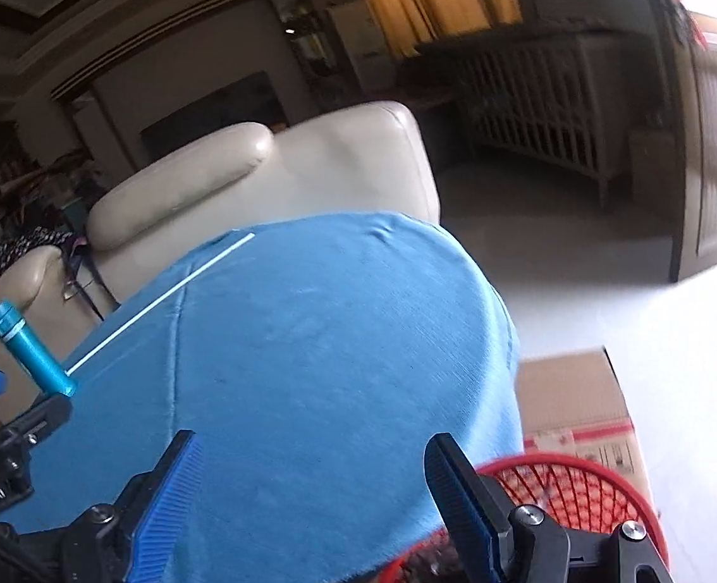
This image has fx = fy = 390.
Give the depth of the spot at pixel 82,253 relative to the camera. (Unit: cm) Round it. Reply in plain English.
Roughly 84cm.
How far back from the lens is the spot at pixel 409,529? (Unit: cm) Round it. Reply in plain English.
I'd estimate 25cm.
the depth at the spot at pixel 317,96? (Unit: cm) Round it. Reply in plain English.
Around 450cm.
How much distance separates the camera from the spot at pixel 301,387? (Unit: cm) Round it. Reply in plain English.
Maybe 42cm.
